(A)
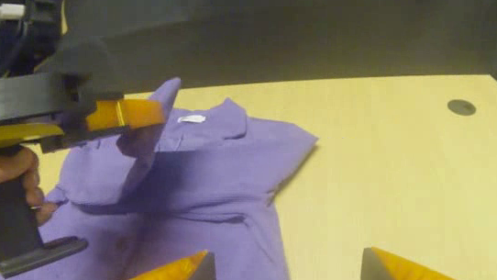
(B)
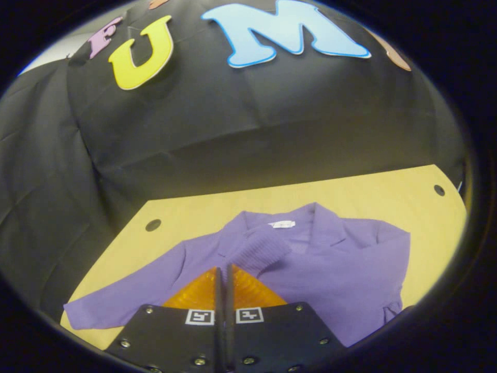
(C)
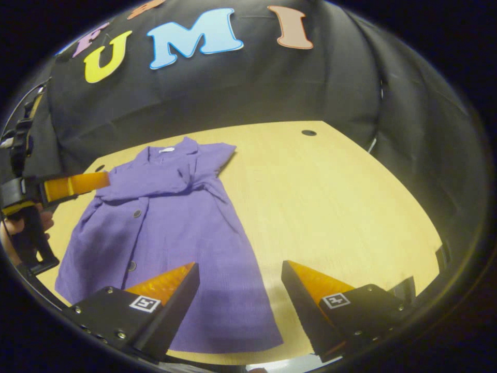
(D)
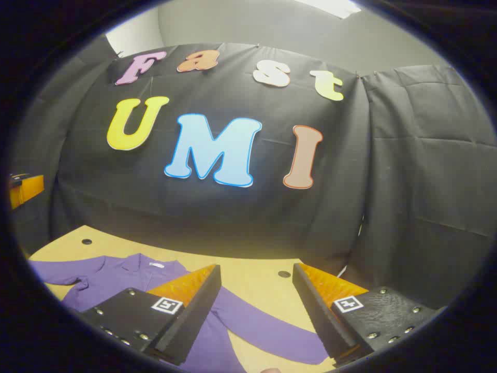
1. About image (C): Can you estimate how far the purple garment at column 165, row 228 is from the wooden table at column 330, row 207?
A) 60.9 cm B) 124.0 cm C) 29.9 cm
C
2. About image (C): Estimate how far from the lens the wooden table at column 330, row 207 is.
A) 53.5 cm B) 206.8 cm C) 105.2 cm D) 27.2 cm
D
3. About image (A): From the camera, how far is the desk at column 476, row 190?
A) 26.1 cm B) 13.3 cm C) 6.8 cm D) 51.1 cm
A
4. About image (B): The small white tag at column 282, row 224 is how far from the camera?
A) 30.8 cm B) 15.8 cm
A
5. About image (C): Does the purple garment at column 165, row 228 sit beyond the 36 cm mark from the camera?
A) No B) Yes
A
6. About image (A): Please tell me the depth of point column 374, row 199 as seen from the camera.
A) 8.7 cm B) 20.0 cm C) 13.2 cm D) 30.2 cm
D
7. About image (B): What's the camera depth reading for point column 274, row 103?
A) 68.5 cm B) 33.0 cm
B
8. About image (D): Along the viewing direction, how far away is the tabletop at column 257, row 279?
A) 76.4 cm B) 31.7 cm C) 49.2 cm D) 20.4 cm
C
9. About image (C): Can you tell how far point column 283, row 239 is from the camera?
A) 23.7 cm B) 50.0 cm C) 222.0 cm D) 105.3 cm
A
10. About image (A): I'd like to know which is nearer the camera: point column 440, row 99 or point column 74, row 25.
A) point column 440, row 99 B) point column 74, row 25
A
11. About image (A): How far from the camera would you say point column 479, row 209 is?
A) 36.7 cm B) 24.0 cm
B
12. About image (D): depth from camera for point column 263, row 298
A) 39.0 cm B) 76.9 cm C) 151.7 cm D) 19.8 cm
A
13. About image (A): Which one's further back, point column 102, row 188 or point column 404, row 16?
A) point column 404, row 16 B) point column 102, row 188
A
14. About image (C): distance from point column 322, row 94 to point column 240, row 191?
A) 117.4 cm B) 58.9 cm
B
